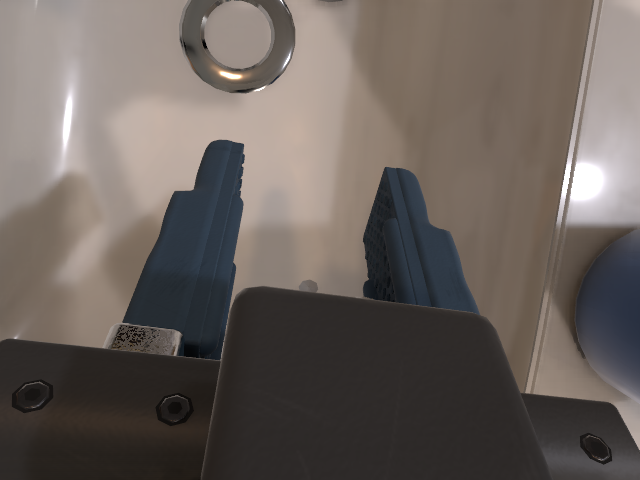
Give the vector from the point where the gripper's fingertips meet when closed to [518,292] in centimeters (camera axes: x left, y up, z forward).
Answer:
(-7.8, -3.4, 2.9)

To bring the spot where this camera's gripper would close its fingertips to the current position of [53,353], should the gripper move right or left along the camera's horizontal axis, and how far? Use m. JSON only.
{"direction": "left", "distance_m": 0.033}

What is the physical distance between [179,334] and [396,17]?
223mm

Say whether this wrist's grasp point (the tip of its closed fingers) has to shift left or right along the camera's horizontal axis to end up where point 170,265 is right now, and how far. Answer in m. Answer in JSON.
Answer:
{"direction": "left", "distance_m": 0.026}

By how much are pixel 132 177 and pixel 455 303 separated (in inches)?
7.91

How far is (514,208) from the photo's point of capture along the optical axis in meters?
0.19

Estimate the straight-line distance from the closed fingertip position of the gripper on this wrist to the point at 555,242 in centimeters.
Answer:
8.9

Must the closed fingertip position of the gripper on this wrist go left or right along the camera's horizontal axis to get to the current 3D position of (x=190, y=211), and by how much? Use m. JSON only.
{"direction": "left", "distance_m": 0.026}

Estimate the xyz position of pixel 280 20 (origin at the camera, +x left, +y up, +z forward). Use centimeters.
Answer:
(2.1, 11.4, 26.0)

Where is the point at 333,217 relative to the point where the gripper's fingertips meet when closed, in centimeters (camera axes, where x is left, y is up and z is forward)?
(-1.1, -0.3, 11.1)

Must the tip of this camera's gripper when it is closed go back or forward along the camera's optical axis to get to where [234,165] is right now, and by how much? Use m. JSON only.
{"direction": "back", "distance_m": 0.022}

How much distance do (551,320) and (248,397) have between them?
0.16 meters

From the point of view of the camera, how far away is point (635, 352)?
14.3 cm

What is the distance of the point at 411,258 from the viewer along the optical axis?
0.12 meters

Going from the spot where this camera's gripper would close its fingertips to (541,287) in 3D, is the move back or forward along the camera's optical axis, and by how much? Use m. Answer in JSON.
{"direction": "forward", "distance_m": 0.019}

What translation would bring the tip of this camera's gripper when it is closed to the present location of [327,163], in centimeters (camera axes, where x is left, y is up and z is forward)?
(-0.8, 2.6, 10.9)

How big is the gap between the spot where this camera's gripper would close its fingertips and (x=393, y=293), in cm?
4.9

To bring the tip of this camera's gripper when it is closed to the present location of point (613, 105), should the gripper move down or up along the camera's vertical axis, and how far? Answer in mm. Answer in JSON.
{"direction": "up", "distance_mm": 31}

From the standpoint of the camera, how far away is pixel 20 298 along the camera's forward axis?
0.24m

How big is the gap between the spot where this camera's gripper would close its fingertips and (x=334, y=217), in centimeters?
11.1
